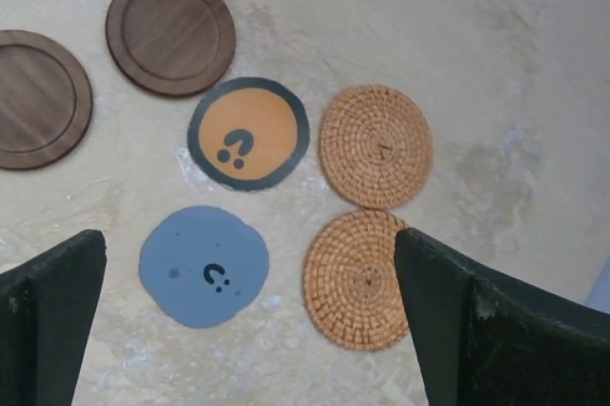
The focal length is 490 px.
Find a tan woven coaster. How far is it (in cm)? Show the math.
Position in the image: (351, 290)
Edge pixels: (353, 212), (356, 349)
Span in pixels = sqrt((356 - 353)**2 + (349 - 212)**2) = 137 px
True span ~ 10.3 cm
Distance from the camera = focal length * true span / span in pixels = 490 * 10.3 / 137 = 36.8 cm
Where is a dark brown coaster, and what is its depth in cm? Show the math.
Position in the image: (15, 92)
Edge pixels: (15, 31), (15, 168)
Span in pixels = 168 - 31 = 137 px
True span ~ 8.8 cm
Distance from the camera = focal length * true span / span in pixels = 490 * 8.8 / 137 = 31.5 cm
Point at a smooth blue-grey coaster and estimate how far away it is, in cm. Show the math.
Position in the image: (203, 260)
Edge pixels: (161, 223), (245, 306)
Span in pixels = sqrt((245 - 161)**2 + (306 - 223)**2) = 118 px
True span ~ 8.4 cm
Distance from the camera = focal length * true span / span in pixels = 490 * 8.4 / 118 = 34.9 cm
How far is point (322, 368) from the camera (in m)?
0.365
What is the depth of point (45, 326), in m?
0.108
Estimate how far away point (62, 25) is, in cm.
32.4
